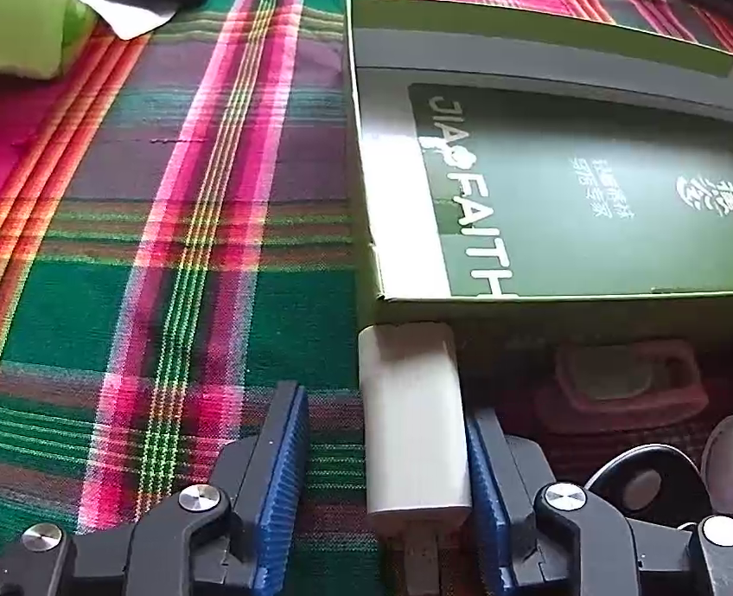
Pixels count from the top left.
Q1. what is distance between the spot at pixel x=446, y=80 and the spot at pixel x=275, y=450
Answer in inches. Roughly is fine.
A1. 7 inches

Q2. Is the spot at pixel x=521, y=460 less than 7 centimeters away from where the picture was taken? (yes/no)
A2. no

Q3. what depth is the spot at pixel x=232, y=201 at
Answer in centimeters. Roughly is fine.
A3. 17 centimeters

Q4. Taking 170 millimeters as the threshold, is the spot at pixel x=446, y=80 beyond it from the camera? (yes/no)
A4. yes

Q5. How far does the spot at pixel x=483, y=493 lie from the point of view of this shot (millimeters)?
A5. 85 millimeters

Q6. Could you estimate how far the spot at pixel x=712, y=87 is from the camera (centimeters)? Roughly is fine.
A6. 22 centimeters

